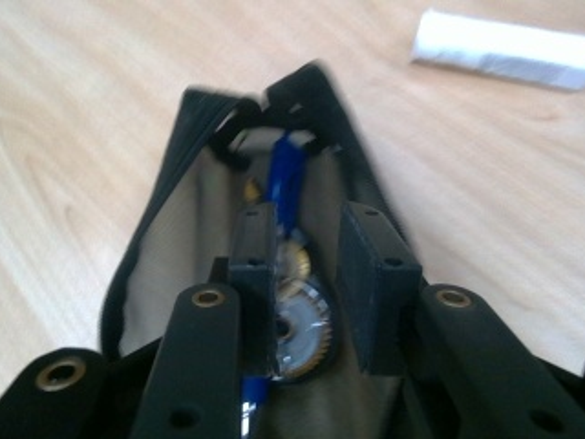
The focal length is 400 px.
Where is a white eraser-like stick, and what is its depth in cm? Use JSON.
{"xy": [529, 53], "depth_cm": 20.2}
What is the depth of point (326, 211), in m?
0.207
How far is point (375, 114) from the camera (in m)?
0.223
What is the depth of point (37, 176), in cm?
23.9
